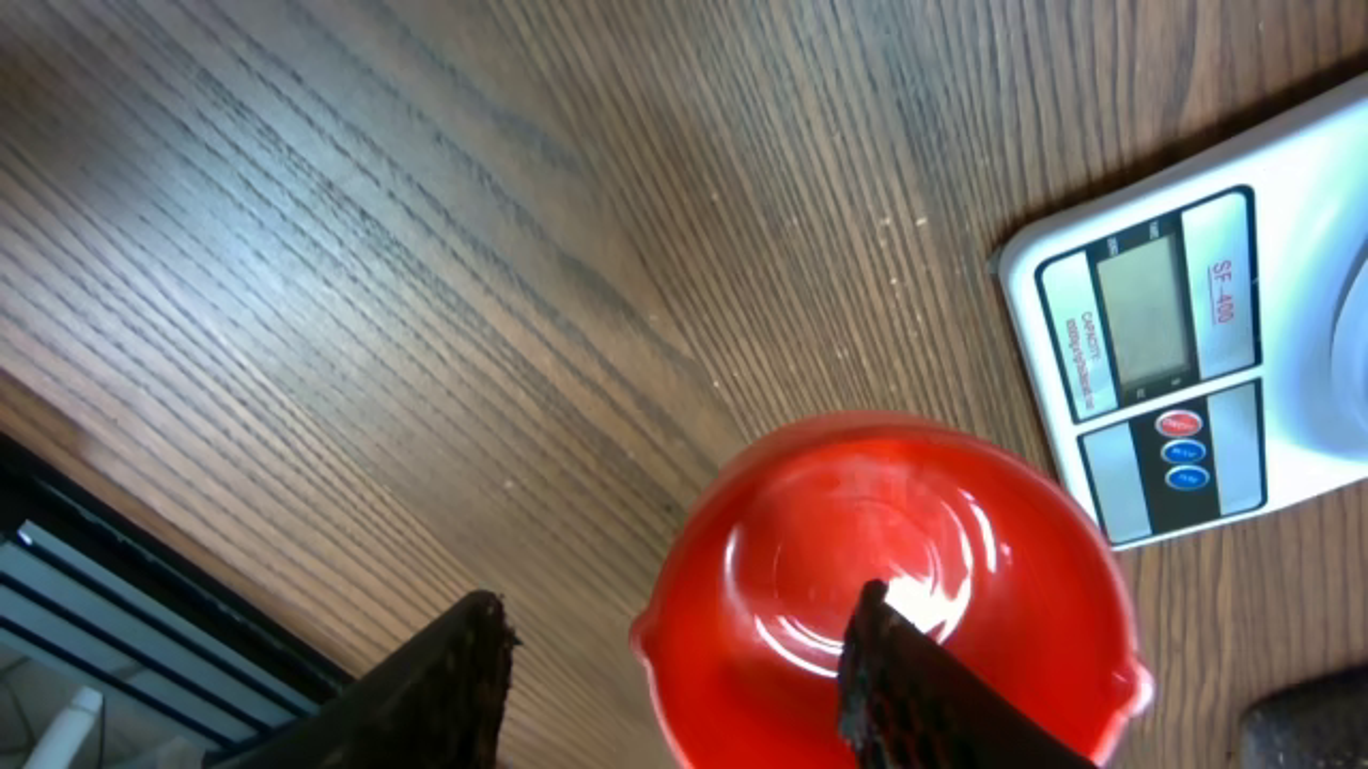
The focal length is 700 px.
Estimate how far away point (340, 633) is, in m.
0.29
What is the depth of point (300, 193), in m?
0.18
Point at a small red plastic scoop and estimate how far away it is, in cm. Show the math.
Location: (866, 498)
Endpoints: (654, 593), (1122, 586)
Size in the image = √((1122 − 654)² + (593 − 586)²) = 468 px
Physical size ≈ 5.8 cm
Depth = focal length × physical size / size in the image = 700 × 5.8 / 468 = 8.7 cm
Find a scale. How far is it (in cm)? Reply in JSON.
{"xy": [1185, 287], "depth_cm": 20.1}
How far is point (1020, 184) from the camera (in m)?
0.20
